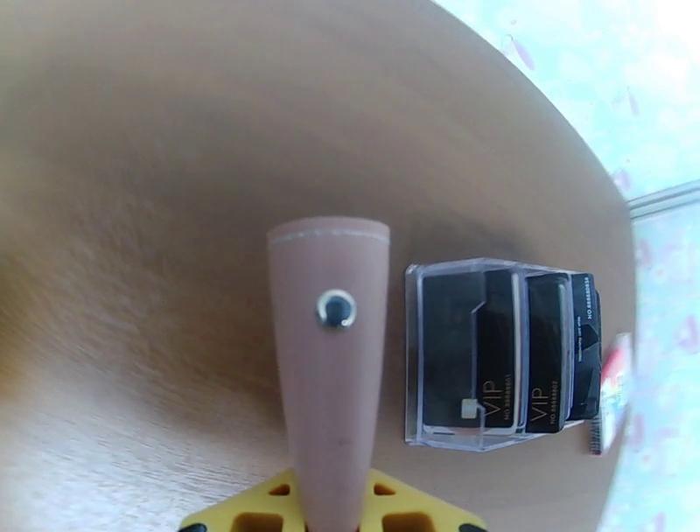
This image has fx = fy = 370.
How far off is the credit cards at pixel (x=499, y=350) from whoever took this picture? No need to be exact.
about 18 centimetres
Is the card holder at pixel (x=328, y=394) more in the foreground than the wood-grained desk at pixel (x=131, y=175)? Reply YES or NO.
YES
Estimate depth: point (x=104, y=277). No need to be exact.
about 14 centimetres
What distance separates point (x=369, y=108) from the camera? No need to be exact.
about 22 centimetres
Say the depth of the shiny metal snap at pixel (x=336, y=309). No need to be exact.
about 5 centimetres
